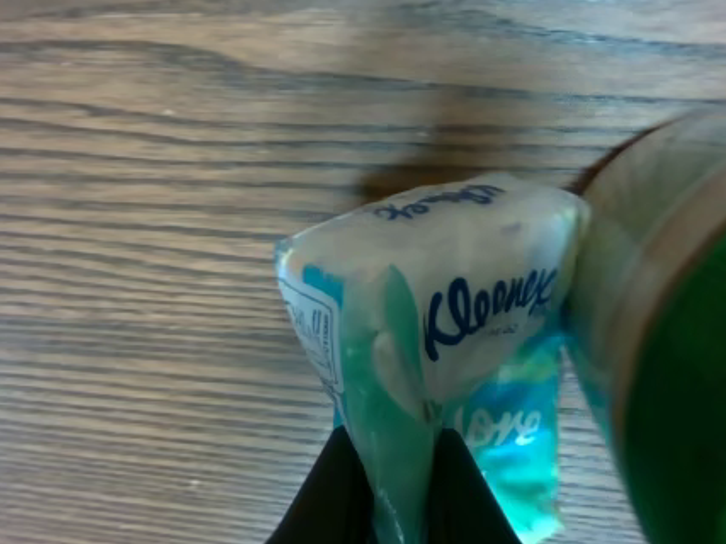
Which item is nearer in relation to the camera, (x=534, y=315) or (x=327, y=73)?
(x=534, y=315)

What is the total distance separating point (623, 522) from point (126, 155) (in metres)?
0.149

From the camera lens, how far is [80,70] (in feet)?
0.416

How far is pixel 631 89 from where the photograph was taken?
4.21 inches

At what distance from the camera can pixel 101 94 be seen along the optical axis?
128 mm

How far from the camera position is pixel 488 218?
0.081 m

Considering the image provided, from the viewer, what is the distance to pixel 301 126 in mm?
121

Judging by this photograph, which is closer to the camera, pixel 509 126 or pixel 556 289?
pixel 556 289

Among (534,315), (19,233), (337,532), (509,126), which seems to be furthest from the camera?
(19,233)

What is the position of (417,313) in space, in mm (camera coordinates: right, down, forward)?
(7, 5, 70)

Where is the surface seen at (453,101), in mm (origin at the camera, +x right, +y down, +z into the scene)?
(19, -36, 114)

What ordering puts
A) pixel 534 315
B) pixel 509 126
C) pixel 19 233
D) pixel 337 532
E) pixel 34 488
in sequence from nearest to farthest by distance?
pixel 337 532, pixel 534 315, pixel 509 126, pixel 19 233, pixel 34 488

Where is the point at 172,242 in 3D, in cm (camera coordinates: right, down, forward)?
(-4.6, -0.7, 13.5)

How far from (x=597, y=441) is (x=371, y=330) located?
9.0 cm

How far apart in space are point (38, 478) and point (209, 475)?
2.10 inches

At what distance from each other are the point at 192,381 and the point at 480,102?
9.8cm

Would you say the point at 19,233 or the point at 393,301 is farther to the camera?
the point at 19,233

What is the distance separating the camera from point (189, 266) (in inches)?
5.34

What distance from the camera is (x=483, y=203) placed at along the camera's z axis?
85mm

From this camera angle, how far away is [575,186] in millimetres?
114

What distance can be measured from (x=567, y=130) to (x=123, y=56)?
0.098 m

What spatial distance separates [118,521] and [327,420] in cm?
7.4

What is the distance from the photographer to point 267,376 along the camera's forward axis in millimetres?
140
